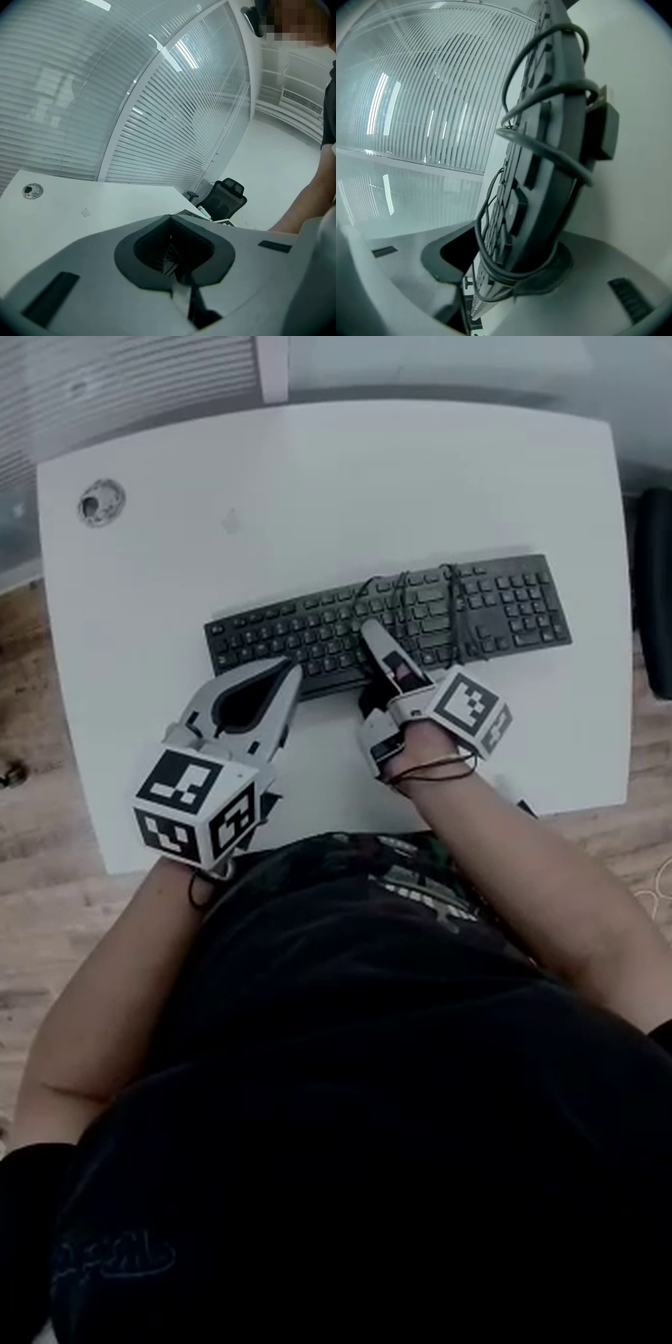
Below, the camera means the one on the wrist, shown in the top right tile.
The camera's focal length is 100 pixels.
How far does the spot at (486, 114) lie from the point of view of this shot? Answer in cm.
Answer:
36.5
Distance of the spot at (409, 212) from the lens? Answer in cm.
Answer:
35.1
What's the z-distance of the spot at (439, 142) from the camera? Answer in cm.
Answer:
34.0
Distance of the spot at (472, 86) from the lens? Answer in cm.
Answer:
31.6
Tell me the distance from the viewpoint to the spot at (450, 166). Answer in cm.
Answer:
37.4
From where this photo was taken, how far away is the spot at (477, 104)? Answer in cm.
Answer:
34.5
